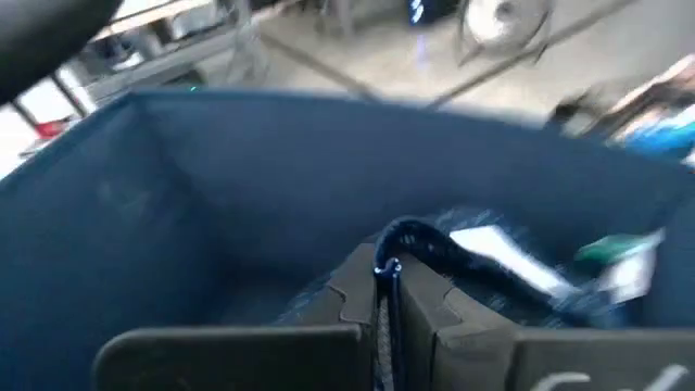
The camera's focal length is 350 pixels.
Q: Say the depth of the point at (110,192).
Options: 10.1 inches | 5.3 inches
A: 10.1 inches
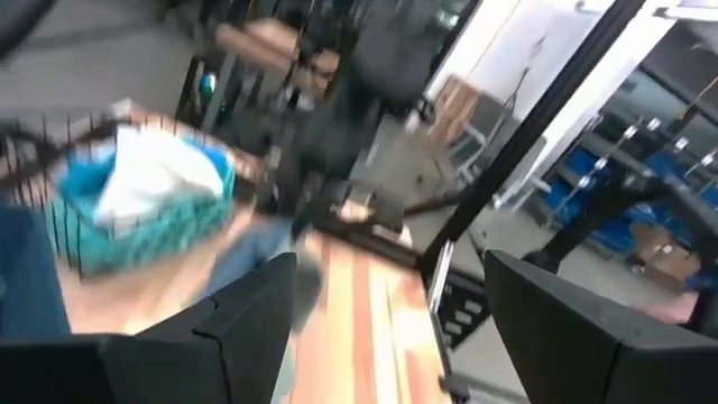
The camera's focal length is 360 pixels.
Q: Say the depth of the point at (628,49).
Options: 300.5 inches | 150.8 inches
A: 150.8 inches
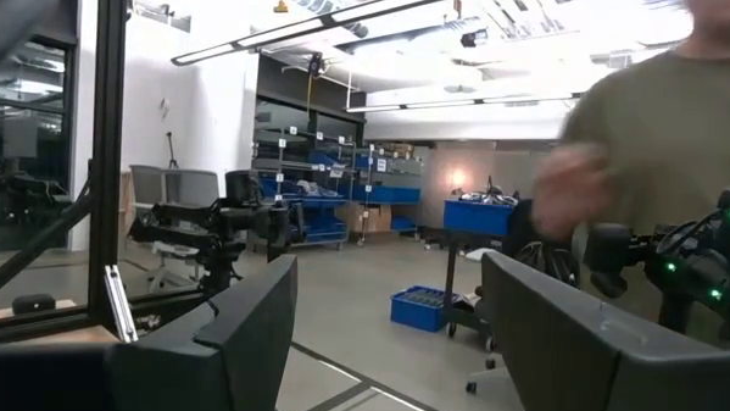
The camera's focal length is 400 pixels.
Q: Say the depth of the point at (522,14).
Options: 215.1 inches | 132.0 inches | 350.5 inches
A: 132.0 inches
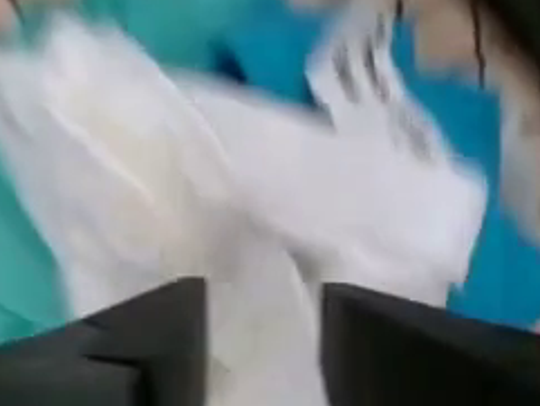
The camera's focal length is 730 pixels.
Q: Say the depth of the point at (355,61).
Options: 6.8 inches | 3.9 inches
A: 6.8 inches
